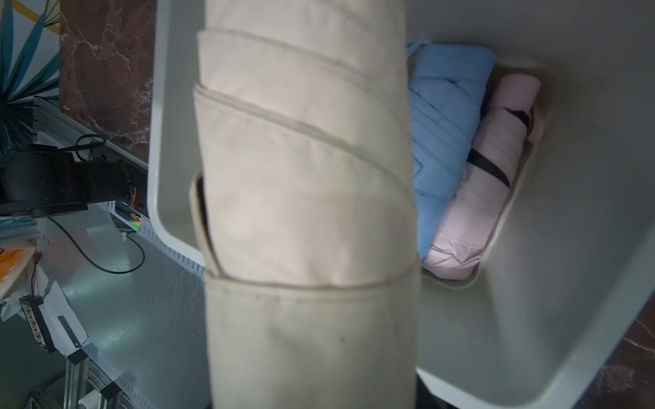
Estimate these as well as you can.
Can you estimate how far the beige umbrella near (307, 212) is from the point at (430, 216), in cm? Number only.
15.2
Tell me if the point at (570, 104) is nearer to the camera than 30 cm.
Yep
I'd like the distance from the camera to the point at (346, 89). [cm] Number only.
5.1
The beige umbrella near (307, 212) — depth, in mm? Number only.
52
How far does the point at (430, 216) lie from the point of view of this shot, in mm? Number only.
177
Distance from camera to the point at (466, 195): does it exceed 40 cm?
Nope
